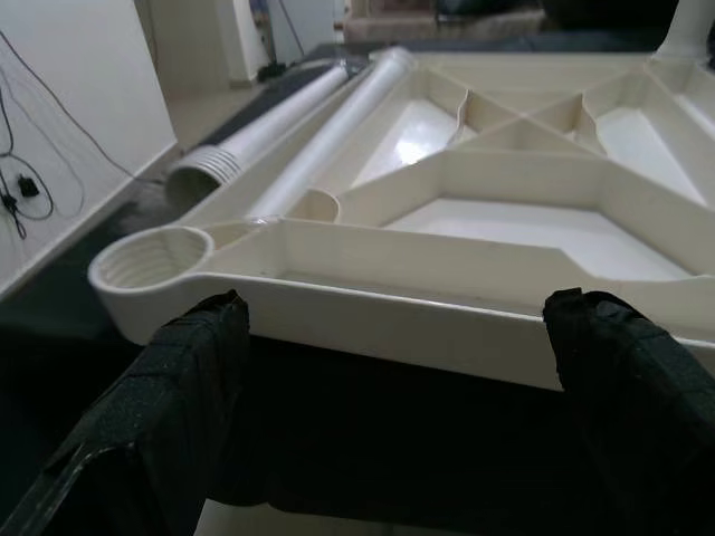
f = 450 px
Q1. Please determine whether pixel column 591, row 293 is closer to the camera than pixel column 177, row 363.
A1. no

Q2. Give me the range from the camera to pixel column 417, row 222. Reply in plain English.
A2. In this image, the depth of pixel column 417, row 222 is roughly 10.4 inches.

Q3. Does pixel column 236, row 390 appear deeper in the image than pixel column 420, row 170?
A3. no

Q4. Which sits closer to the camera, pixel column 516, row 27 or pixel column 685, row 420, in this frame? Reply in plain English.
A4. Comparing how far pixel column 516, row 27 and pixel column 685, row 420 are from the camera, the nearer is pixel column 685, row 420.

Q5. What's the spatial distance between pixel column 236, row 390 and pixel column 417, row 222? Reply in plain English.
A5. distance from pixel column 236, row 390 to pixel column 417, row 222 is roughly 7.3 inches

